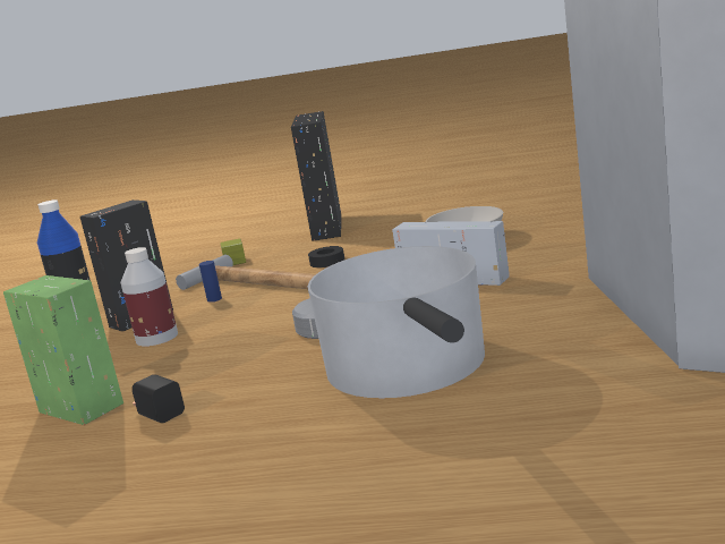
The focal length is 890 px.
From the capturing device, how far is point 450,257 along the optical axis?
1107mm

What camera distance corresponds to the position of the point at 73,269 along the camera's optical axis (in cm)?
143.2

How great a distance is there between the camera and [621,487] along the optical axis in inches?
29.69

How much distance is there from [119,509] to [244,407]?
0.211 metres

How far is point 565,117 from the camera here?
255.8cm

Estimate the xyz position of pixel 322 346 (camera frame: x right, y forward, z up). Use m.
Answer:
(-0.047, 1.043, -0.087)

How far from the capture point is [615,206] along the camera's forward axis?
3.528 feet

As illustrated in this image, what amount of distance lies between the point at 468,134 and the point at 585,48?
4.795 feet

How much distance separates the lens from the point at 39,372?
1081 mm

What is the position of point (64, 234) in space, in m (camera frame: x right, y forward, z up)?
(-0.472, 1.419, 0.060)

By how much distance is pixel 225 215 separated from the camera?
2.025 m

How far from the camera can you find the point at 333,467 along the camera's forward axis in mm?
868

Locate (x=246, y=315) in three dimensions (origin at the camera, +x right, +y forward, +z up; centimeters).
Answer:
(-17.4, 134.2, -6.6)

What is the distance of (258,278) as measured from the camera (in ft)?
4.793

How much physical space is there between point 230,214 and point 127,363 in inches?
32.95

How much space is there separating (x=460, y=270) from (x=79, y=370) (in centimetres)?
46.9
